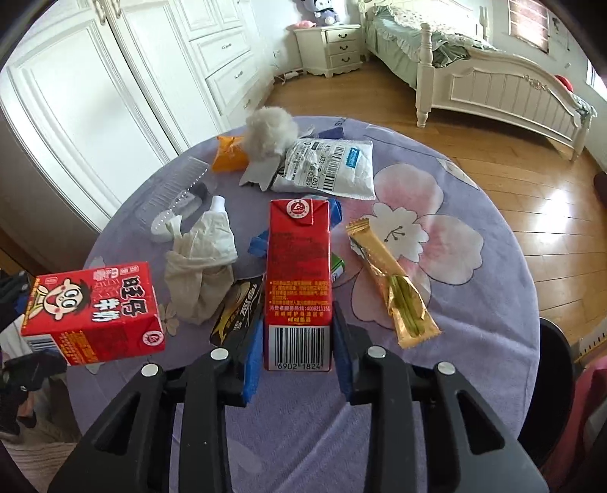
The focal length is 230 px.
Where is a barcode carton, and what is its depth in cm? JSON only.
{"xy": [298, 280], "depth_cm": 10.3}
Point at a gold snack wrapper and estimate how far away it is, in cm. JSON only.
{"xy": [414, 324], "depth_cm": 13.4}
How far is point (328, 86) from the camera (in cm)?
167.0
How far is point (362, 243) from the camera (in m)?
0.176
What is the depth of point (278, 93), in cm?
175.9
